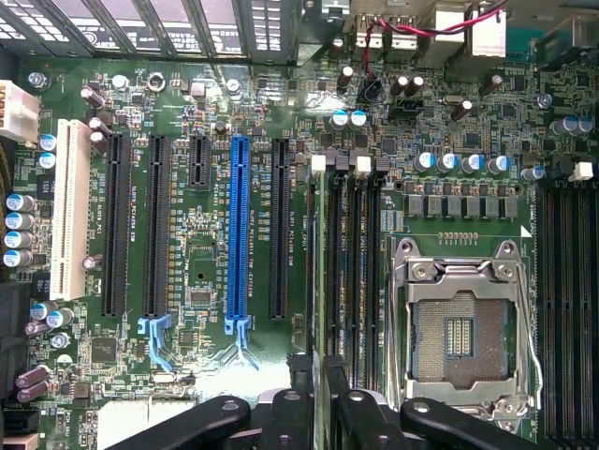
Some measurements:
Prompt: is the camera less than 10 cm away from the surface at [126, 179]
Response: no

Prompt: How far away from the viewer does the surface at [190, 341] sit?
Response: around 18.7 cm

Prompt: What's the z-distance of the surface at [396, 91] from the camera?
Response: around 19.4 cm

